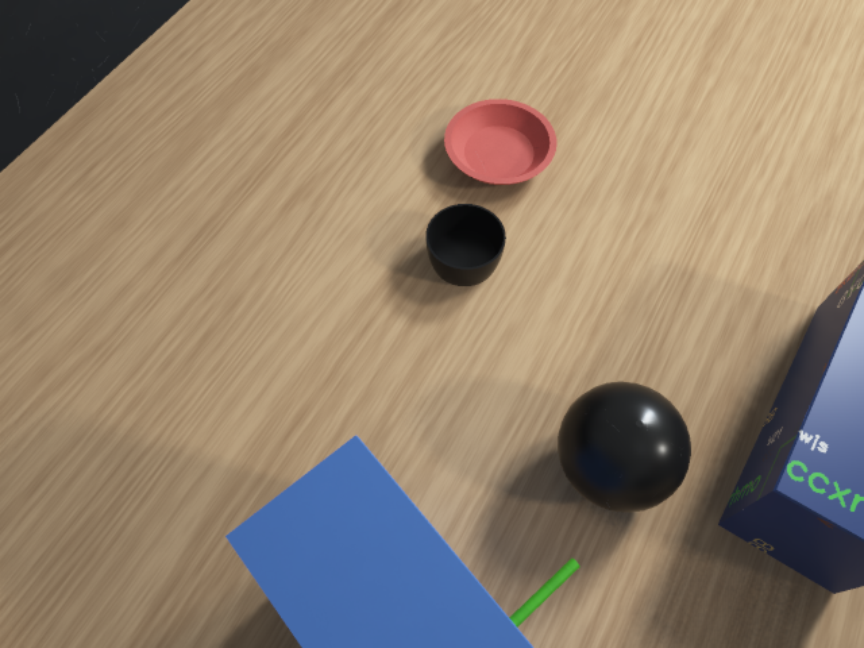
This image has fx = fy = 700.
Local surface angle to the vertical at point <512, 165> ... 90 degrees
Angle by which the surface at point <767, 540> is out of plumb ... 0 degrees
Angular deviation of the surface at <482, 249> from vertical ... 90 degrees
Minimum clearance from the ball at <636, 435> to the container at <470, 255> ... 3.4 inches
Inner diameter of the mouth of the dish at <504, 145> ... 2.3 inches
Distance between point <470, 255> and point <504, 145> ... 3.3 inches
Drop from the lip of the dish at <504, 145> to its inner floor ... 0.4 inches
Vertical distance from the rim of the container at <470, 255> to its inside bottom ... 0.8 inches
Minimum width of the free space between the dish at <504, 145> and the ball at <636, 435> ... 5.4 inches
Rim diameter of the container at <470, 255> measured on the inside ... 1.6 inches
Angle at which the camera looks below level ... 62 degrees
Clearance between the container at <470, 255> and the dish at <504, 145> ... 0.9 inches
